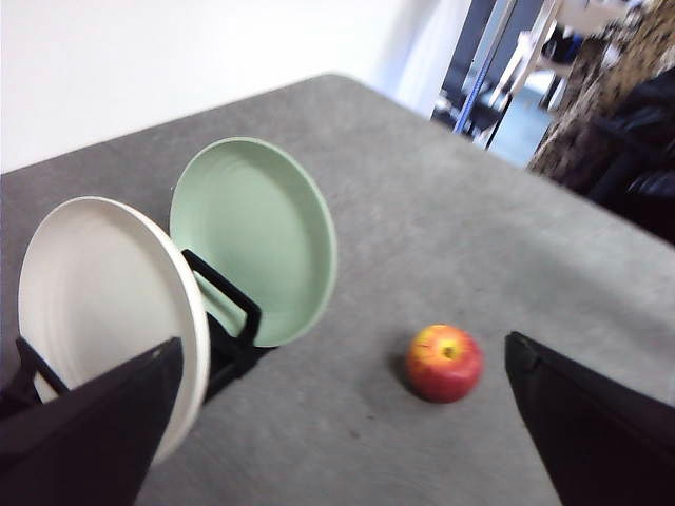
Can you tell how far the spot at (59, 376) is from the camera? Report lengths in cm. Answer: about 39.5cm
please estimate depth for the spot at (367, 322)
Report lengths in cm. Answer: about 55.5cm
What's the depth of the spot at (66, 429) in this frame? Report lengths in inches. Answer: about 3.3in
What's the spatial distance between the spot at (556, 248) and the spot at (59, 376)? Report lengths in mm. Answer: about 661mm
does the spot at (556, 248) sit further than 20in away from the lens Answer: yep
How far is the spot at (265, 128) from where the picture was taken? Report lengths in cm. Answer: about 80.9cm
